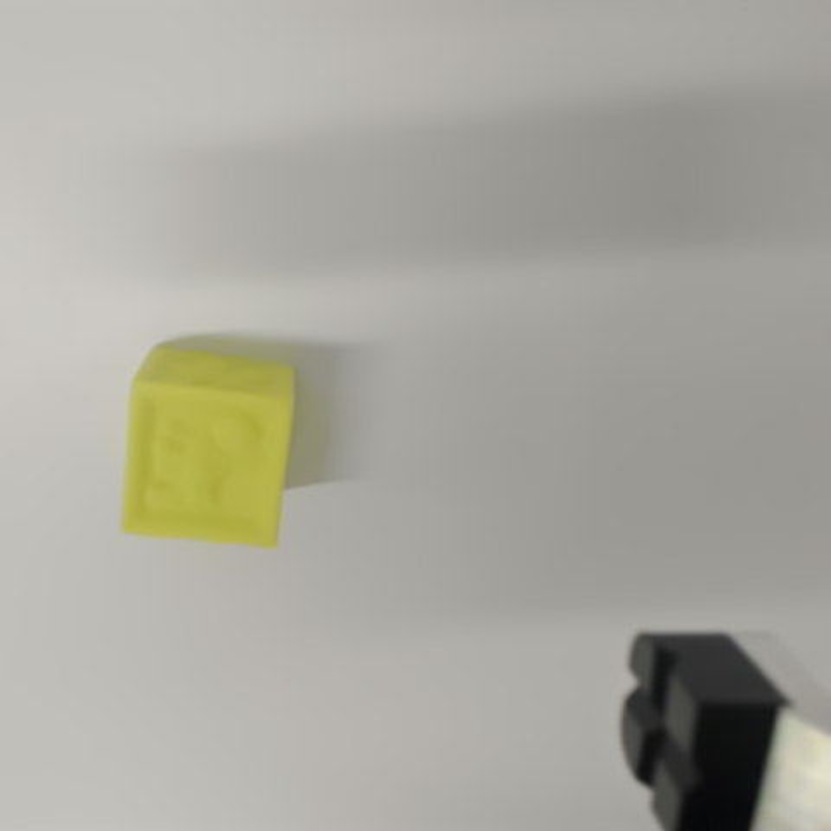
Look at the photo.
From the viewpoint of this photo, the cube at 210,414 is 29.0 centimetres away.
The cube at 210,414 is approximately 5.3 centimetres in width.
